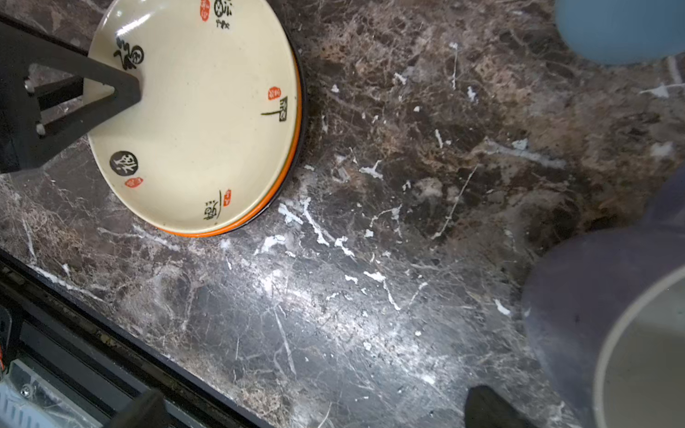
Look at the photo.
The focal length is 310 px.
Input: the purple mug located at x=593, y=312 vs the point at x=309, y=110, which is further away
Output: It's the point at x=309, y=110.
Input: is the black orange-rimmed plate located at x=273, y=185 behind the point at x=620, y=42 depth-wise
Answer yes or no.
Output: Yes
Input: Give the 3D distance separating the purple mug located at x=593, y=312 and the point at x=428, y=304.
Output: I get 9.2 centimeters.
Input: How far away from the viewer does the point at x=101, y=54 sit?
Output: Close to 19.8 centimeters.
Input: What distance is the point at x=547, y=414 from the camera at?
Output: Roughly 18.2 centimeters.
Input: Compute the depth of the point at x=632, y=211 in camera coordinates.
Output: That's 17.2 centimeters.
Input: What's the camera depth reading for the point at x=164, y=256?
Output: It's about 23.1 centimeters away.
